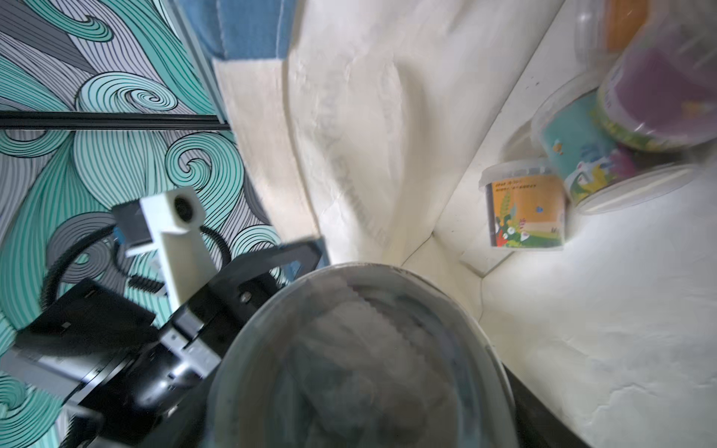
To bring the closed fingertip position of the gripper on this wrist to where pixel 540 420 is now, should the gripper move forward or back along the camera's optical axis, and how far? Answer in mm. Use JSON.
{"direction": "back", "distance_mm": 29}

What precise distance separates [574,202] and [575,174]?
2.0 cm

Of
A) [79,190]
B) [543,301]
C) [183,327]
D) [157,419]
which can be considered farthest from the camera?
[79,190]

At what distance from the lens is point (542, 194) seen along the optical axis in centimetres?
21.9

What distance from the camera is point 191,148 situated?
2.408ft

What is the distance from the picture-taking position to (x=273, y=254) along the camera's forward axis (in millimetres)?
191

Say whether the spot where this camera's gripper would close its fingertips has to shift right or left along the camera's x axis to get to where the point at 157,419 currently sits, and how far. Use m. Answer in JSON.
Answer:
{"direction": "left", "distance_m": 0.053}

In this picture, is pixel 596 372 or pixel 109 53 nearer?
pixel 596 372

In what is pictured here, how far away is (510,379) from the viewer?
8.1 cm

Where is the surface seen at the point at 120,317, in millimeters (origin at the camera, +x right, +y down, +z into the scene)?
(-195, 71, 201)

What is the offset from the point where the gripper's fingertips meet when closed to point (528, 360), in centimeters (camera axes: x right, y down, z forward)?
(16.8, 8.3, 16.5)

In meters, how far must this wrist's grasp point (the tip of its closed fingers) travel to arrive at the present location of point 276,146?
0.117

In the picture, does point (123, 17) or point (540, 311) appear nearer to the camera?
point (540, 311)

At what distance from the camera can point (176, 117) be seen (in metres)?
0.722

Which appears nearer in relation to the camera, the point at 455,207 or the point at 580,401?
the point at 580,401

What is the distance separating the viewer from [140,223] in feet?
0.595

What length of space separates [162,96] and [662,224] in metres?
0.917

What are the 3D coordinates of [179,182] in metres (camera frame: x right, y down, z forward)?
(-0.528, -0.104, 0.712)

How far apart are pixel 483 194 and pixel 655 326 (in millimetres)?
170

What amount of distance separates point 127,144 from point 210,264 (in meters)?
0.755

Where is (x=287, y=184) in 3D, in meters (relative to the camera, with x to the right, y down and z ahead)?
(-0.051, -0.023, 0.167)

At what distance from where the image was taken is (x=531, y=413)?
0.224ft

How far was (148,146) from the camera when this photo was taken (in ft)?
2.311

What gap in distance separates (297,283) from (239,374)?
29mm

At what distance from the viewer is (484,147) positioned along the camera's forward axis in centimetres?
29.3

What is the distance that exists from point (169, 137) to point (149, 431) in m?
0.878

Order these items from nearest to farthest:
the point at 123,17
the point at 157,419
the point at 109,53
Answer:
the point at 157,419 → the point at 123,17 → the point at 109,53
